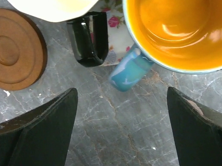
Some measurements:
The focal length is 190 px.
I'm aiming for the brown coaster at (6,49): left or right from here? left
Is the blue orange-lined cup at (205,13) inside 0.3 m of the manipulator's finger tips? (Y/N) Y
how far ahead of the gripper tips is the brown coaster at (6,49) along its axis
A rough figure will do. roughly 0.10 m
